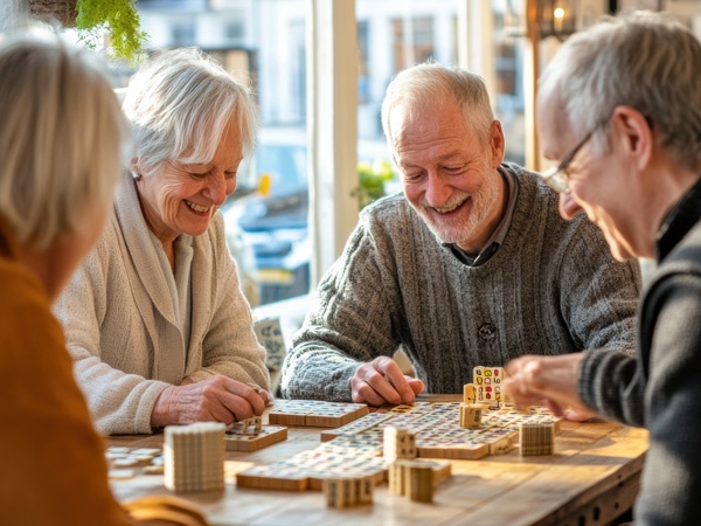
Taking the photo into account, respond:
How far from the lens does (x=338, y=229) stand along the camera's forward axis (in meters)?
5.16

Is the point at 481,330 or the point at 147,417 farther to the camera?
the point at 481,330

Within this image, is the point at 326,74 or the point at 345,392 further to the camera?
the point at 326,74

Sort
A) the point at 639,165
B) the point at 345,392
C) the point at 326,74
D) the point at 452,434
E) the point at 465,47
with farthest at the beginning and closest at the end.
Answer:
the point at 465,47 → the point at 326,74 → the point at 345,392 → the point at 452,434 → the point at 639,165

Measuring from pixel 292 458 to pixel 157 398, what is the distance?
1.64 ft

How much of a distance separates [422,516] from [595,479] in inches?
16.6

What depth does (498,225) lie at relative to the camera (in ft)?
11.1

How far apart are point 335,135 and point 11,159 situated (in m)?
3.47

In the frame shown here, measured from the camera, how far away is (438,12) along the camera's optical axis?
659 cm

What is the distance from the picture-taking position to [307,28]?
200 inches

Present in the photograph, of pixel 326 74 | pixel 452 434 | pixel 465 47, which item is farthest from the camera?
pixel 465 47

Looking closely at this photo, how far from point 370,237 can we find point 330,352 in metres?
0.40

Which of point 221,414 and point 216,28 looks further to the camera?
point 216,28

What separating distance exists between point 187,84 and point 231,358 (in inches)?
28.9

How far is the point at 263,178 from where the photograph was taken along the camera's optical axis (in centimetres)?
545

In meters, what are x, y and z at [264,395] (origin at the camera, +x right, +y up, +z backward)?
(-0.22, -0.33, -3.01)

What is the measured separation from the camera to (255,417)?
2.72 metres

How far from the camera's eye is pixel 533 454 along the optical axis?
97.2 inches

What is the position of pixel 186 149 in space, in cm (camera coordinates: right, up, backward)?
(-42, 29, -306)

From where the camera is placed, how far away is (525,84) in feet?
21.5

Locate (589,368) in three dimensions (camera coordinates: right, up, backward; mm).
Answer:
(443, -196, -2226)

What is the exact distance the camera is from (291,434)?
271cm

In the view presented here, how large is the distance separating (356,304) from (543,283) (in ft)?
1.73
